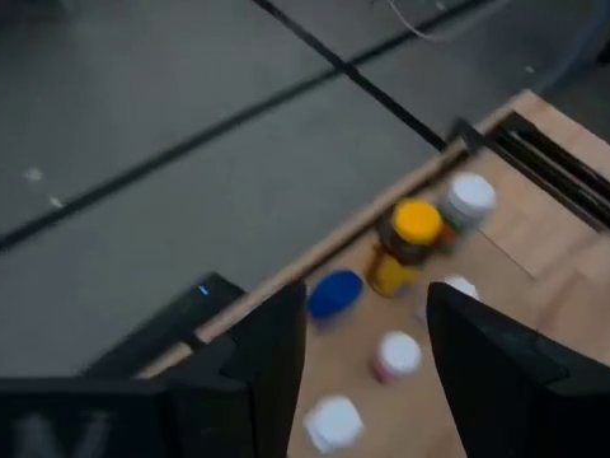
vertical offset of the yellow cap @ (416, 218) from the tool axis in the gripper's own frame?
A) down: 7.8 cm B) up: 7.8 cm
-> A
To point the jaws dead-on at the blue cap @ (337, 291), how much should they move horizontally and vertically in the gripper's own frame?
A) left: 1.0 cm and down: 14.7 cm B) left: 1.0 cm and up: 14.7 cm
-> A
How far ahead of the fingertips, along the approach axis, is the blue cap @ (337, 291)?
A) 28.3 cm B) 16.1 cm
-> A
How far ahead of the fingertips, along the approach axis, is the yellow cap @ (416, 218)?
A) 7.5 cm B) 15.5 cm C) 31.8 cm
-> C
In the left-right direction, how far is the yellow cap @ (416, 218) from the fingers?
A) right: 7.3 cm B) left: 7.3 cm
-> A
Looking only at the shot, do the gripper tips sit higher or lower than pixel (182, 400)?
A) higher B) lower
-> A
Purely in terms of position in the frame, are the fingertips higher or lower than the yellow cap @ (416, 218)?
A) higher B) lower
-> B
